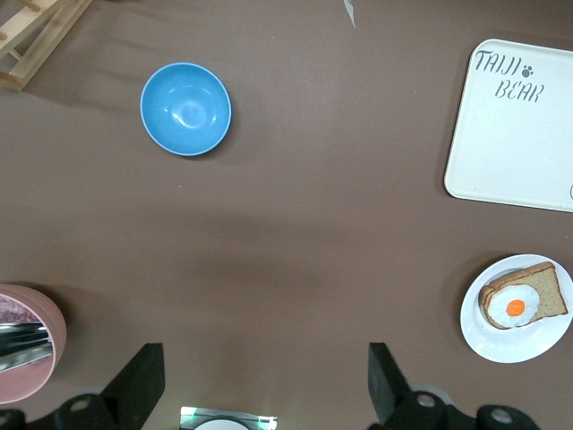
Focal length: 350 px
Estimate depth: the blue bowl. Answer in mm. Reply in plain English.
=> The z-distance from the camera to the blue bowl is 547mm.
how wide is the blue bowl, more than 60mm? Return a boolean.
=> true
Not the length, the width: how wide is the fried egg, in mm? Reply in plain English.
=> For the fried egg, the width is 94mm.
